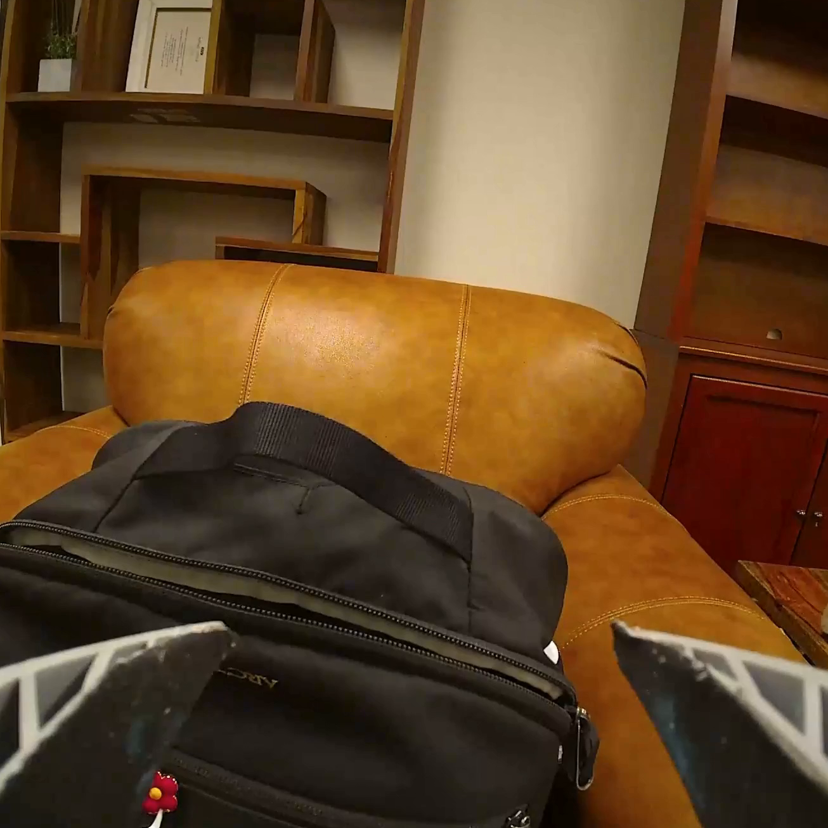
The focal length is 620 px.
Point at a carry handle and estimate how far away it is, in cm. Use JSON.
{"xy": [282, 432], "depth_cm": 23.6}
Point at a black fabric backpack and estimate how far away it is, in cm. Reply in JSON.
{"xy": [344, 804], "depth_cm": 21.2}
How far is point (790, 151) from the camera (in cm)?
163.9
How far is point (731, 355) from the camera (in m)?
1.468
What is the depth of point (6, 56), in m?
1.413
